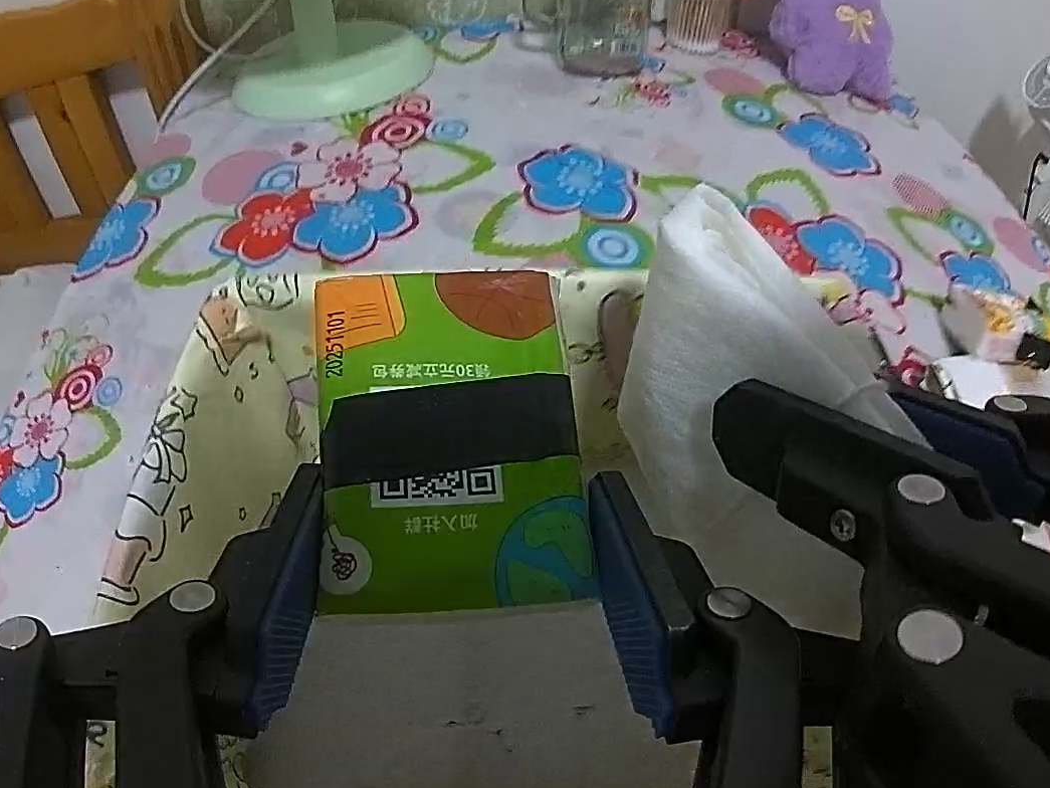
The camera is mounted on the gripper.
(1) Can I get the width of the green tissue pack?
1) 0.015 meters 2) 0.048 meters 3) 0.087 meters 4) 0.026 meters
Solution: 2)
